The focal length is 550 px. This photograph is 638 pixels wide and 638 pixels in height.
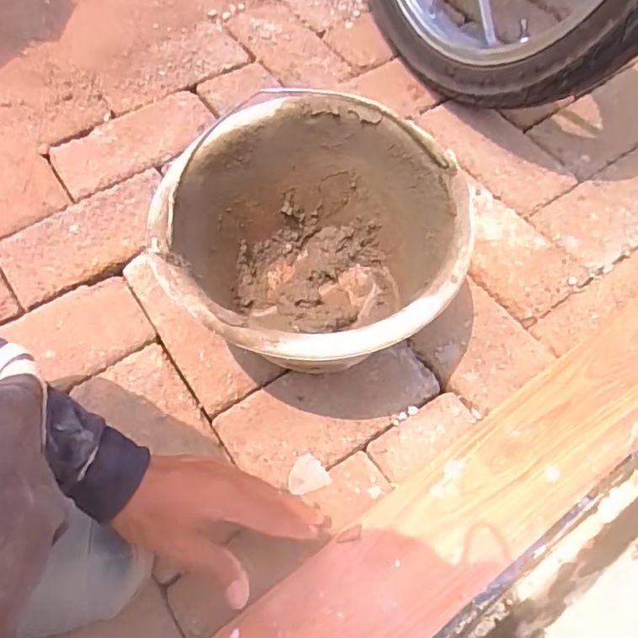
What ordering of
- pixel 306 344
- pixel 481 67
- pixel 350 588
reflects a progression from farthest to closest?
pixel 481 67 → pixel 350 588 → pixel 306 344

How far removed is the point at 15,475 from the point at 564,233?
2.037ft

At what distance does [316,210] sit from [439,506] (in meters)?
0.317

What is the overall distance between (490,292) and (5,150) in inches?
24.16

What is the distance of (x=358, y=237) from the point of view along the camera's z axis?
588 mm

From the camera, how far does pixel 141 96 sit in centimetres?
73.3

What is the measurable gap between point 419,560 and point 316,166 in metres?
0.372

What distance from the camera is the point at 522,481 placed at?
473mm

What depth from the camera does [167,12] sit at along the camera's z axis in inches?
32.39

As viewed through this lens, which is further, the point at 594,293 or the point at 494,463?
the point at 594,293

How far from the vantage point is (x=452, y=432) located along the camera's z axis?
51.2 centimetres

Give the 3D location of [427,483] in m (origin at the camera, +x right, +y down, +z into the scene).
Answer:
(0.095, 0.144, 0.477)

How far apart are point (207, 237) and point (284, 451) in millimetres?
212

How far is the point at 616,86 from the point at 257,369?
0.617 metres

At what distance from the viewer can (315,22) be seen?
81.4 centimetres

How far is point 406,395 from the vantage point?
0.533 metres

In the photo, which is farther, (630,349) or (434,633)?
(630,349)

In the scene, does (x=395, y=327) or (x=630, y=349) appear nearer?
(x=395, y=327)

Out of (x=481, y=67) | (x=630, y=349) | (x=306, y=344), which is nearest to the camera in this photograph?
(x=306, y=344)

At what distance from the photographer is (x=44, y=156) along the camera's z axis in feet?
2.253

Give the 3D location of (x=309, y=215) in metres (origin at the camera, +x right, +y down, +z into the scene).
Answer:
(-0.010, -0.111, 0.589)

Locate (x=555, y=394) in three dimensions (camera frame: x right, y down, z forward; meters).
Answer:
(0.222, 0.071, 0.513)

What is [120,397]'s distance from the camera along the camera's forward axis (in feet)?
1.760
